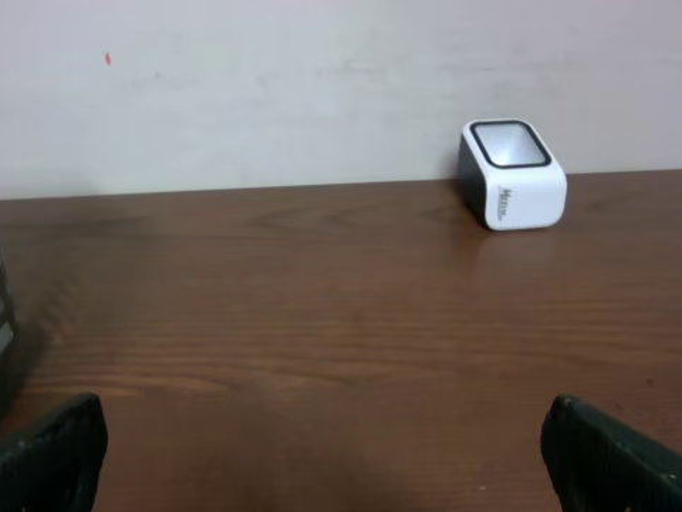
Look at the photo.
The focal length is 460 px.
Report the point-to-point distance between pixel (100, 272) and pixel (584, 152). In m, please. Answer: about 0.62 m
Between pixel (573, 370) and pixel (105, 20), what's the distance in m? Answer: about 0.59 m
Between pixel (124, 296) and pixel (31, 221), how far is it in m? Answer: about 0.24 m
